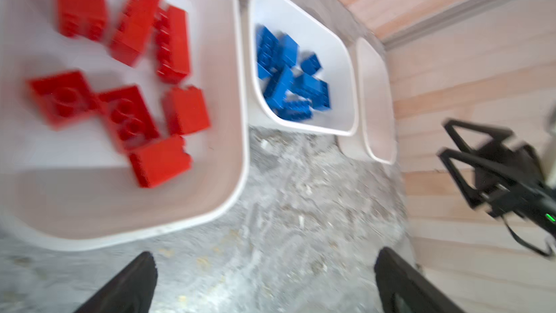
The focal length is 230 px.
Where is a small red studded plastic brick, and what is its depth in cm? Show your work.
Pixel: (161, 160)
Edges: (134, 172), (184, 151)
Size in the image = √((184 − 134)² + (172 − 151)²) = 54 px
Actual size ≈ 4.5 cm
Distance = focal length × actual size / size in the image = 230 × 4.5 / 54 = 19.2 cm
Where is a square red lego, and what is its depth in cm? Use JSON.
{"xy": [62, 96], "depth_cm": 16.0}
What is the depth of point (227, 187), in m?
0.205
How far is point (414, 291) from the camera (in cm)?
7.0
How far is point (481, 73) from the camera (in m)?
0.672
